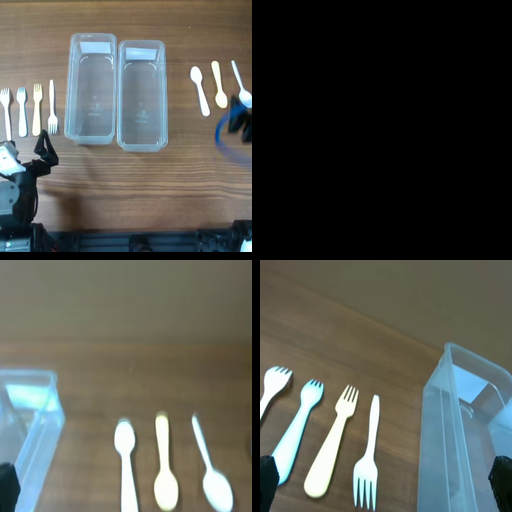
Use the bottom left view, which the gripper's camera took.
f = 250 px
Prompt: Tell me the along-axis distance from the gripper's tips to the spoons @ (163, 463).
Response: The spoons @ (163, 463): 23.5 cm.

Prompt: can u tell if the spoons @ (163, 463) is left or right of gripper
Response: Pretty sure it's right.

